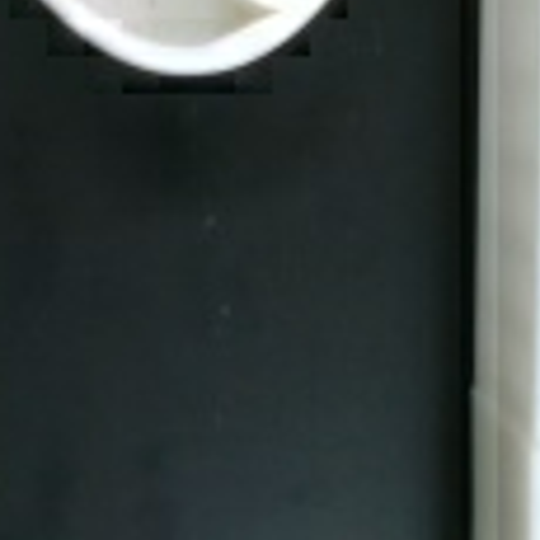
Question: What distance is the point at 223,326 from the camera at?
Answer: Approximately 0.180 m.

Question: What distance separates the point at 91,91 from the camera?
Answer: 0.170 m, roughly.

Question: how far away is the point at 110,185 from the point at 2,143
Answer: I get 0.025 m.

Question: Need depth of the point at 528,237 from the camera.
Answer: The depth is 0.163 m.

